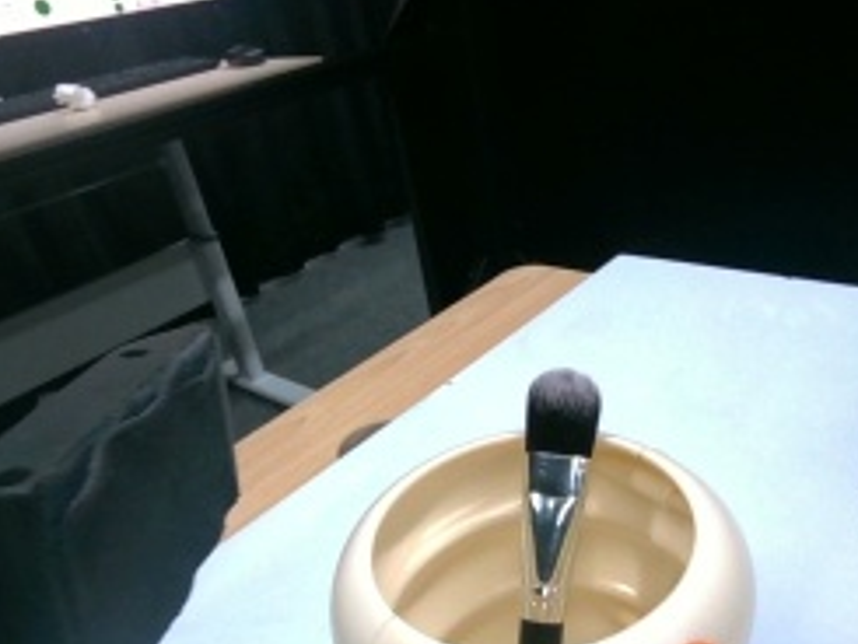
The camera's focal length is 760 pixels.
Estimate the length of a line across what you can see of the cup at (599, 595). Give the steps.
True span ≈ 9.7 cm
Opposite edges: (330, 595), (751, 595)
Span in pixels = 751 - 330 = 421 px
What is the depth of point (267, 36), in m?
2.127
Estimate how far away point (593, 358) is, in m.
0.453
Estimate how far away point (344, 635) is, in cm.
17.2
